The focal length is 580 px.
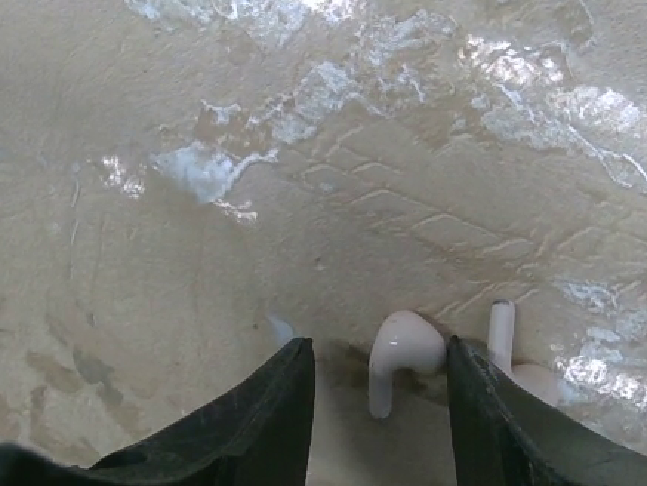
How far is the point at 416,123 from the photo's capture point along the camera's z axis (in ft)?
0.469

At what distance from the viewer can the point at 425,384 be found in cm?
15.2

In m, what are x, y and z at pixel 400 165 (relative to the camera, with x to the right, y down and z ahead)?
(0.019, -0.019, 0.146)

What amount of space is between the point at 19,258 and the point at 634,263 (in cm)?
16.8

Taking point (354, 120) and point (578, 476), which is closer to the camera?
point (578, 476)

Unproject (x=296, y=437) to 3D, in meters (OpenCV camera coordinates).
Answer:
(-0.005, 0.039, 0.115)

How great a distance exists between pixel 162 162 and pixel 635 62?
0.120 meters

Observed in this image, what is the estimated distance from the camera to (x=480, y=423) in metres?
0.092

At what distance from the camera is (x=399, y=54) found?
142mm

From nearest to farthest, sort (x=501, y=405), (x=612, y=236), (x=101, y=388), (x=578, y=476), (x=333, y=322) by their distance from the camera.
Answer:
(x=578, y=476)
(x=501, y=405)
(x=612, y=236)
(x=333, y=322)
(x=101, y=388)

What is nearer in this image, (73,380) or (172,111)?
(172,111)

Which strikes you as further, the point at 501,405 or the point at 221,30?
the point at 221,30

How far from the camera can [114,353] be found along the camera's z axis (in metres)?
0.174

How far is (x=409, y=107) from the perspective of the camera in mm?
143

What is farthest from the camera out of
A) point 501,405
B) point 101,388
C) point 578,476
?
point 101,388

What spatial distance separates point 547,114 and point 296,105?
61mm

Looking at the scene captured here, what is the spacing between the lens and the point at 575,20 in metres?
0.131

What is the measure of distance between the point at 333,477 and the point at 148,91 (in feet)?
0.383

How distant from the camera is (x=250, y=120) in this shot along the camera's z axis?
0.153m

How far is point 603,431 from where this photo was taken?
14.2cm

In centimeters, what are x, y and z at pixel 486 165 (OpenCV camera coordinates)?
(4.0, -1.9, 14.0)

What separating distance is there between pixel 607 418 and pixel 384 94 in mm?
101

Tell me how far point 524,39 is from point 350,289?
7.4 cm
